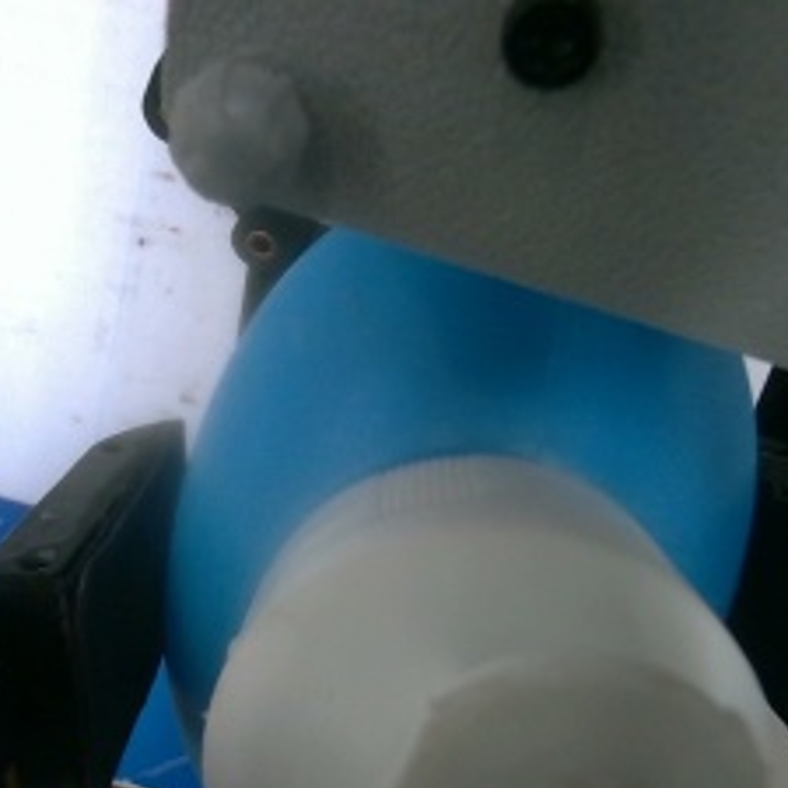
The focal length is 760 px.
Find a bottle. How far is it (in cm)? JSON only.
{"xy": [527, 541], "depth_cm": 5.9}
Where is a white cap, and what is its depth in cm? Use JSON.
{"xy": [488, 688], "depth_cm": 4.8}
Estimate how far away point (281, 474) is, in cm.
7.9
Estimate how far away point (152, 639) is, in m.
0.09
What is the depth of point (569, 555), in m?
0.06
